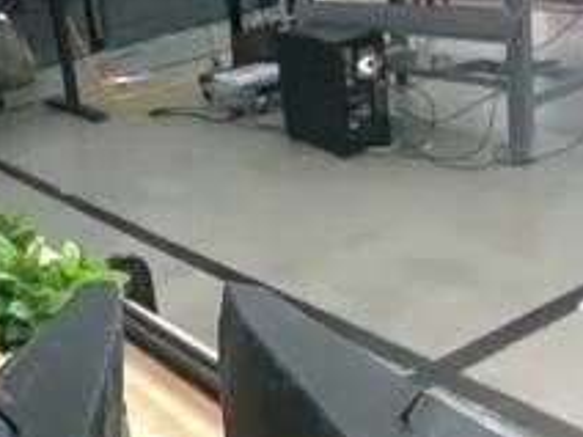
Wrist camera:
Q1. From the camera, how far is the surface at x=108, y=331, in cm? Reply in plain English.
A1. The depth of the surface at x=108, y=331 is 8.9 centimeters.

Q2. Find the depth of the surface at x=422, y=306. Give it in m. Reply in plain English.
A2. The surface at x=422, y=306 has a depth from the camera of 2.549 meters.

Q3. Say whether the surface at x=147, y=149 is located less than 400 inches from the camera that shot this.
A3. yes

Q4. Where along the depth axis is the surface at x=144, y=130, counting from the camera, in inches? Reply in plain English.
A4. The surface at x=144, y=130 is at a depth of 169.6 inches.

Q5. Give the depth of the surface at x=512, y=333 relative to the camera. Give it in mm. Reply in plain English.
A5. Seen from the camera, the surface at x=512, y=333 lies at a depth of 2390 millimeters.

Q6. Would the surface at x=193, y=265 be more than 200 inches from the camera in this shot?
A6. no

